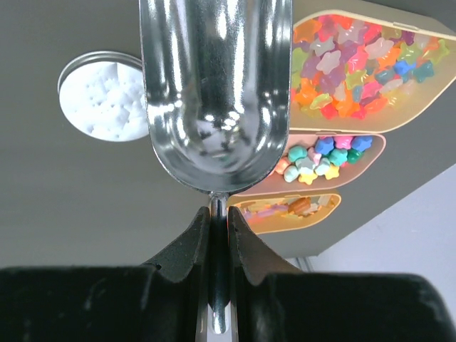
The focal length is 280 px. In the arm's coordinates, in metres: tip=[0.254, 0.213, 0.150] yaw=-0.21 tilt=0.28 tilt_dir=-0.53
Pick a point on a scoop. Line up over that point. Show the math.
Scoop: at (216, 55)
Going straight down, the gripper lands at: (178, 64)
Gap right in the image ≈ 0.008 m
Gap up in the image ≈ 0.067 m
Image right, in the arm's axes = (cos(yaw), sin(yaw)) = (cos(-0.21), sin(-0.21)) = (0.978, -0.208)
Image up, in the arm's axes = (-sin(yaw), cos(yaw)) = (0.208, 0.978)
Move = gap right × image right + gap up × image up = 0.008 × (0.978, -0.208) + 0.067 × (0.208, 0.978) = (0.022, 0.064) m
Goal = tip + move = (0.254, 0.213) + (0.022, 0.064) = (0.276, 0.277) m
Length of the move = √(0.022² + 0.064²) = 0.068 m
Already lined up (within 0.02 m)? 0.068 ≥ 0.02, so no
